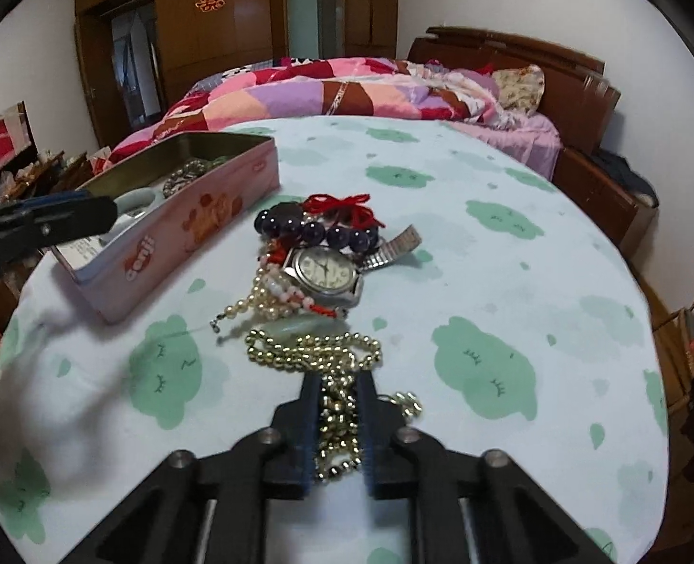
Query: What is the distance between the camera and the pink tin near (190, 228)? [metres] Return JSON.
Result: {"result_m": 0.176}
